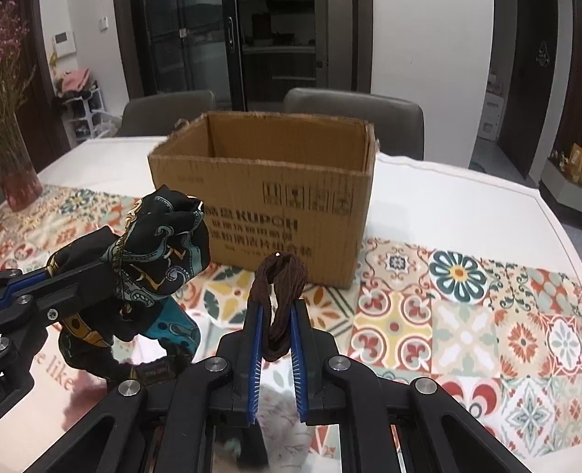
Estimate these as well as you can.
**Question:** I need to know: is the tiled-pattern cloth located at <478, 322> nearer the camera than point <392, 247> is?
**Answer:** yes

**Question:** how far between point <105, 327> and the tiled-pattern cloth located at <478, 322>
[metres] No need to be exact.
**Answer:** 0.36 metres

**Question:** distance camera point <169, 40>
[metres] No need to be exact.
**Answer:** 1.36 metres

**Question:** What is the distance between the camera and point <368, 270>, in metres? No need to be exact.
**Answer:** 0.35 metres

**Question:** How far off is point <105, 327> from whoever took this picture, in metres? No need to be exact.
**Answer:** 0.12 metres

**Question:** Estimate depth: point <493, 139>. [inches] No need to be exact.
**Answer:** 107 inches

